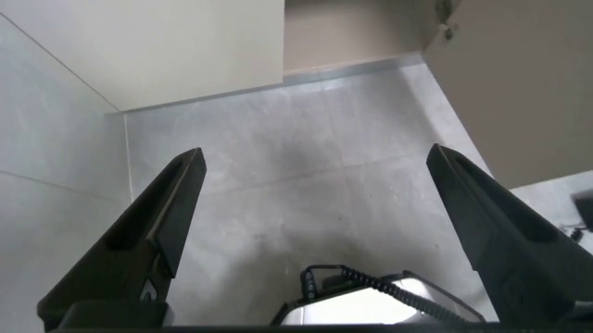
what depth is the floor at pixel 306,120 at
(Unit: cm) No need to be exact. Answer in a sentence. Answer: The camera sees the floor at pixel 306,120 at a depth of 81 centimetres.
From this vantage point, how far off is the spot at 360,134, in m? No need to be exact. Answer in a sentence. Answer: From the lens, the spot at 360,134 is about 0.82 metres away.
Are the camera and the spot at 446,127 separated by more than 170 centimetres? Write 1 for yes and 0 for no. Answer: 0
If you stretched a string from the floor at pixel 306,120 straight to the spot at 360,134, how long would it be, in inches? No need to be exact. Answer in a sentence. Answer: The actual distance between the floor at pixel 306,120 and the spot at 360,134 is close to 6 inches.
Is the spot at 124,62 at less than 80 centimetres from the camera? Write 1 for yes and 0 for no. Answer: 1
